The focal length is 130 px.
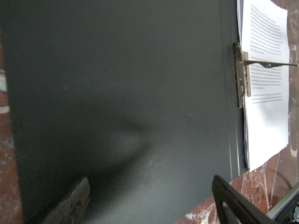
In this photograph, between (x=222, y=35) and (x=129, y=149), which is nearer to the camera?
(x=129, y=149)

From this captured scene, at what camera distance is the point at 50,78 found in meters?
0.088

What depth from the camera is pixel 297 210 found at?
12.29 inches

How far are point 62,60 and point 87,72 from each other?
0.018m

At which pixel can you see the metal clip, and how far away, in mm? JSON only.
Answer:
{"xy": [241, 77], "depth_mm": 205}

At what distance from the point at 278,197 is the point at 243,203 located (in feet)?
1.214

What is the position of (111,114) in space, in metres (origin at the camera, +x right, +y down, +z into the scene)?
(-0.033, 0.002, 0.108)

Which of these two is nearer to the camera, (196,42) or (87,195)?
(87,195)

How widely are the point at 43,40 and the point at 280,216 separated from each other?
1.626 feet

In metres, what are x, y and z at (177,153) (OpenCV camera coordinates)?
(0.031, 0.043, 0.142)

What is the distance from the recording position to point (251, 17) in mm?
230

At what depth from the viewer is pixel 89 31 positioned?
10.0cm

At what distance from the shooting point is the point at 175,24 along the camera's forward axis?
14.3 cm

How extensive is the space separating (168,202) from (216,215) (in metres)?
0.098

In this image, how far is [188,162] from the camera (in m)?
0.150

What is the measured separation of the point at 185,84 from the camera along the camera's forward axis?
0.491 ft

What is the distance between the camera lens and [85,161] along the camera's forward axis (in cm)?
9.8

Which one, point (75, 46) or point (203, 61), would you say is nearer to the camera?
point (75, 46)
